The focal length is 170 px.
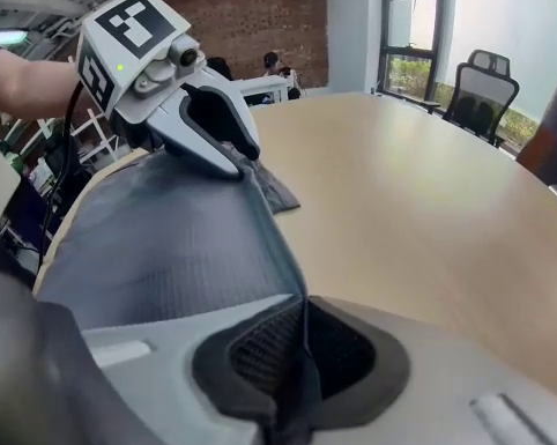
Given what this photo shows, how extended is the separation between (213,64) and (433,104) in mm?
2805

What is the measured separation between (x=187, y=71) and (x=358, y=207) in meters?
0.217

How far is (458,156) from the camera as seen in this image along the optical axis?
185 mm

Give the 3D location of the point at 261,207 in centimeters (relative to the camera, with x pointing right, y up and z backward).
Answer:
(-1.6, 1.4, -16.7)

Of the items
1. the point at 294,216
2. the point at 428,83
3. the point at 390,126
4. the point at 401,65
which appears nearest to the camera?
the point at 294,216

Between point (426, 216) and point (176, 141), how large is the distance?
0.792ft

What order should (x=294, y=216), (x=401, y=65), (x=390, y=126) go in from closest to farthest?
1. (x=294, y=216)
2. (x=390, y=126)
3. (x=401, y=65)

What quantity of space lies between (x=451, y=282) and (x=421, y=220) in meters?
0.065

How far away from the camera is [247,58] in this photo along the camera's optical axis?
2162 millimetres

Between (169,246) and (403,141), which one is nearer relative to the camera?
(169,246)

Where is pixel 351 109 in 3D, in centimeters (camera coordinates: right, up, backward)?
(18.2, 29.4, -36.9)

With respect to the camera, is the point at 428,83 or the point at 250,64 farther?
the point at 250,64

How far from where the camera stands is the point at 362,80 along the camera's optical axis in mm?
1914

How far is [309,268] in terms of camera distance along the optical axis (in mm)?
129

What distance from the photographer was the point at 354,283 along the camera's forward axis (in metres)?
0.113

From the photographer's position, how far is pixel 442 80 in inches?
41.39

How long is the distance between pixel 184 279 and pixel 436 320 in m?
0.193

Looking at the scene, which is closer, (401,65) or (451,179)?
(451,179)

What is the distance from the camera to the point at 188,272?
0.468 feet

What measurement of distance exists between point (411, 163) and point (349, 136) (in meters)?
0.118

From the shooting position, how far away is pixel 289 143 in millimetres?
273

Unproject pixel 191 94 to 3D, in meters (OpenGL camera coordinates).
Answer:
(-0.092, 0.125, -0.143)

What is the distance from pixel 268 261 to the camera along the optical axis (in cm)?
13.6
